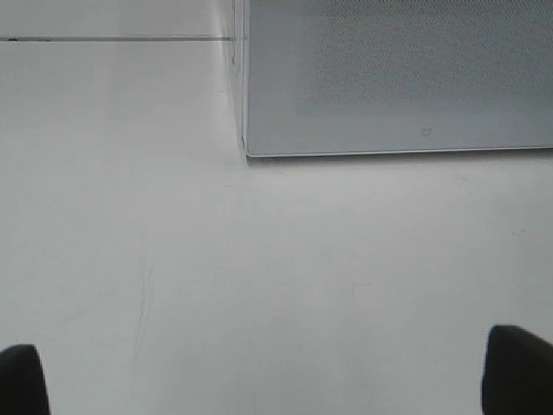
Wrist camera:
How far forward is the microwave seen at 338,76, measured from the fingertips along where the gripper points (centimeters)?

39.5 cm

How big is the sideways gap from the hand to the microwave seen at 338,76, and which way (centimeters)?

right: 6.7 cm

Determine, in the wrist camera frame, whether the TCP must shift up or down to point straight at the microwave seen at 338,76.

up

